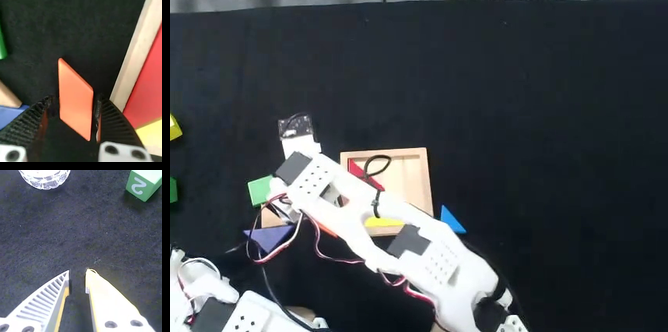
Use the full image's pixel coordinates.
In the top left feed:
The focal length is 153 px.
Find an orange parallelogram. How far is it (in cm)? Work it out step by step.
Pixel: (74, 98)
Opposite edges: (59, 100), (93, 99)
Apparent size = sqrt((93 - 59)^2 + (100 - 99)^2) = 34 px
Actual size ≈ 2.6 cm
Depth = focal length * actual size / apparent size = 153 * 2.6 / 34 = 11.7 cm
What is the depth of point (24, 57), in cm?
11.2
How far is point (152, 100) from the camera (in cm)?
11.6
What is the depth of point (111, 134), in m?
0.087
